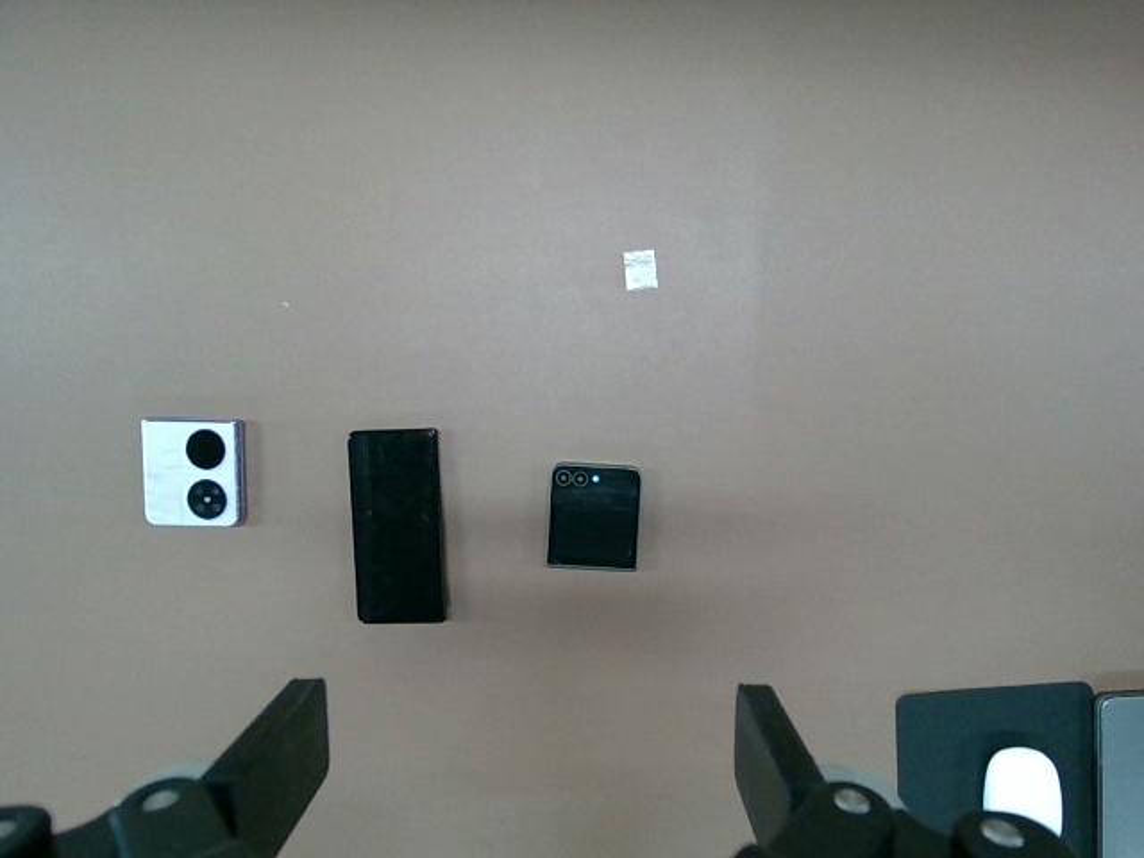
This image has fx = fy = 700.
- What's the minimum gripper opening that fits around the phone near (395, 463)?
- The phone near (395, 463) is approximately 7cm in width.
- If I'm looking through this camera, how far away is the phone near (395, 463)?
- The phone near (395, 463) is at a depth of 55cm.
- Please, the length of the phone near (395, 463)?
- The object referred to as the phone near (395, 463) is roughly 16cm long.
